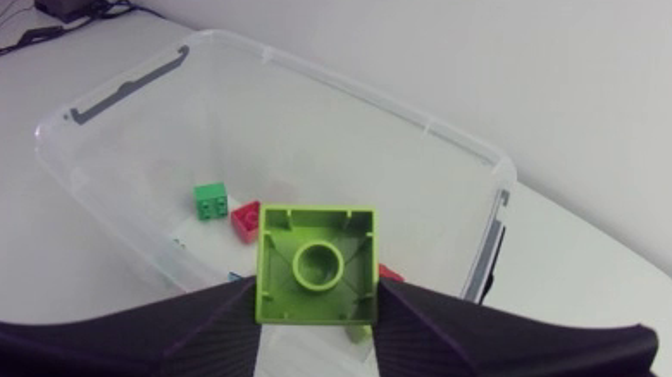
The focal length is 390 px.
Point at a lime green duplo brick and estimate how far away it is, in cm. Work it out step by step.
Pixel: (316, 238)
Endpoints: (316, 207), (316, 324)
Size in the image = 324 - 207 = 117 px
Physical size: about 3.2 cm
Depth = focal length * physical size / size in the image = 390 * 3.2 / 117 = 10.7 cm
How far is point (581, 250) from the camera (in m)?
0.43
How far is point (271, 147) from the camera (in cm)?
34.9
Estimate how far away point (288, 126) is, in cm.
32.6
